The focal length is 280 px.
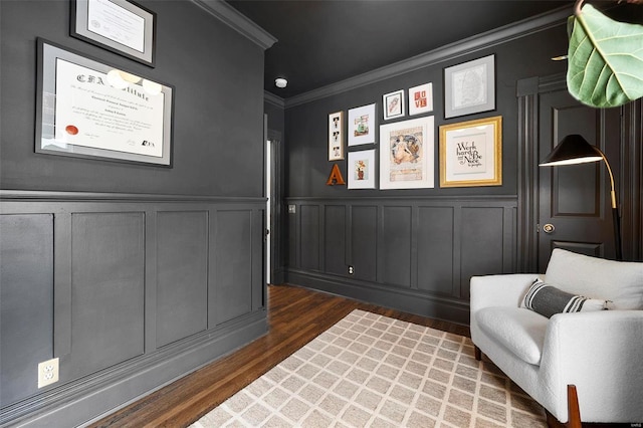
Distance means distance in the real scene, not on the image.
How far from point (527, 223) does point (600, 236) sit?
0.48 meters

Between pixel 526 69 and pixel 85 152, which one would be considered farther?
pixel 526 69

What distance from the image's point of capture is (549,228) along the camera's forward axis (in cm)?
246

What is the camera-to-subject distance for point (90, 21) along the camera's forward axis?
1.54 meters

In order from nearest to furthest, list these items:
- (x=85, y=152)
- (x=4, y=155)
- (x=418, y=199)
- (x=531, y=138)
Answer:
1. (x=4, y=155)
2. (x=85, y=152)
3. (x=531, y=138)
4. (x=418, y=199)

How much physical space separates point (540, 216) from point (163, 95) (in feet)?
10.5

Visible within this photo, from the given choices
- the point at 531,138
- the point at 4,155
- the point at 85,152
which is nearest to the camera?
the point at 4,155

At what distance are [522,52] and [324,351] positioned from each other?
3221mm

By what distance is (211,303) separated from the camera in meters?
2.20

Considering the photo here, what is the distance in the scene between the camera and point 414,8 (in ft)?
7.52

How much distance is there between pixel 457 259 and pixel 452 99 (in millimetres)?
1670

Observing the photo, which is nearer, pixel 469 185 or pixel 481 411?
pixel 481 411

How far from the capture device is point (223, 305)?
229cm

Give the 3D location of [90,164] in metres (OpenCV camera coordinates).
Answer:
(-1.30, -0.28, 1.57)

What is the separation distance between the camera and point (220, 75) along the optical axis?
2.27 meters

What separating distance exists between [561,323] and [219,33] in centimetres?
295

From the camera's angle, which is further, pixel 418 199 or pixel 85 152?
pixel 418 199

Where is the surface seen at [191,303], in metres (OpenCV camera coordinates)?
(-0.96, 0.66, 2.05)

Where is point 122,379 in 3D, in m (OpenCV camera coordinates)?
(-1.20, 1.00, 1.68)

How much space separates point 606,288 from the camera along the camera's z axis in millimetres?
1611

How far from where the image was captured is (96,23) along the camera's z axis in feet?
5.13

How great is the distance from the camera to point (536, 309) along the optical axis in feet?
6.00

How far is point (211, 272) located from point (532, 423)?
88.5 inches
